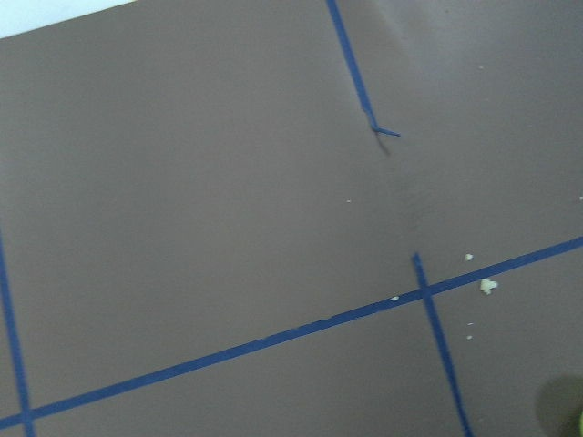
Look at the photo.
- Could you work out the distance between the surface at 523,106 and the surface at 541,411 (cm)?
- Approximately 31.2 centimetres.
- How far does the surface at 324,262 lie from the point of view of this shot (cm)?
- It's about 43.1 centimetres away.
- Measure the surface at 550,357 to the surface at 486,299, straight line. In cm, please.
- Roughly 8.3 centimetres in a straight line.
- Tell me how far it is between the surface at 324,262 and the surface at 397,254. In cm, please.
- About 7.5 centimetres apart.
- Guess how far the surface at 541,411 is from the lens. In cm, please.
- Close to 41.1 centimetres.
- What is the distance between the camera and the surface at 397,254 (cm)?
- Estimated at 43.2 centimetres.
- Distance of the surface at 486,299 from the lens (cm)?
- Close to 42.6 centimetres.
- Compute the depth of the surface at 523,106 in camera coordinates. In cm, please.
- It's 45.3 centimetres away.
